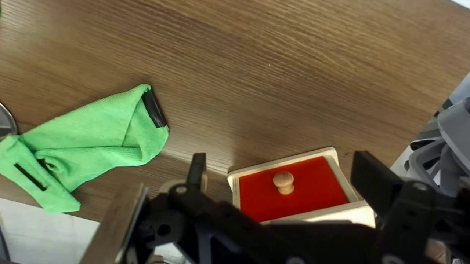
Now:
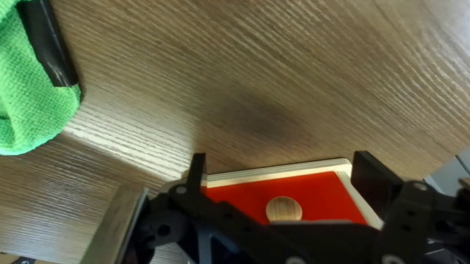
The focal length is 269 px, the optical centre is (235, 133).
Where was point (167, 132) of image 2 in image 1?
[214, 144]
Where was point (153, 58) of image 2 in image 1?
[201, 105]
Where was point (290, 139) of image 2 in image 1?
[288, 139]
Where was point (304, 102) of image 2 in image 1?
[290, 115]
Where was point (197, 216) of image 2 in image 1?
on the gripper
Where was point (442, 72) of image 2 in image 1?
[375, 81]
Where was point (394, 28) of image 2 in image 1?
[330, 64]
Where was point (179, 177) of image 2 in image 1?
[226, 172]
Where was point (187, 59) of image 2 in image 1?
[218, 103]
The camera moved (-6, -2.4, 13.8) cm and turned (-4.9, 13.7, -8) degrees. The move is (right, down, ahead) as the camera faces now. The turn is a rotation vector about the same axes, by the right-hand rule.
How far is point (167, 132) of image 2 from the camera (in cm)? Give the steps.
Match in image 1: (214, 144)
Lens distortion: small
With the camera's turn undone = (214, 144) rotated by (4.9, -13.7, 8) degrees = (147, 113)
Disparity in x = 147 - 167 = -20 px
Pixels from centre = 147 - 235 = -88 px
Depth = (focal length * move right - pixels from centre * move ahead) / disparity = (269 * (-6) - (-88) * 13.8) / (-20) = (-1614 - (-1214.4)) / (-20) = -399.6 / (-20) = 20.0 cm
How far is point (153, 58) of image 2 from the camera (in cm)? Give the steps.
Match in image 1: (201, 105)
Lens distortion: small
With the camera's turn undone = (201, 105) rotated by (4.9, -13.7, 8) degrees = (138, 69)
Disparity in x = 138 - 153 = -15 px
Pixels from centre = 138 - 235 = -97 px
Depth = (focal length * move right - pixels from centre * move ahead) / disparity = (269 * (-6) - (-97) * 13.8) / (-15) = (-1614 - (-1338.6)) / (-15) = -275.4 / (-15) = 18.4 cm
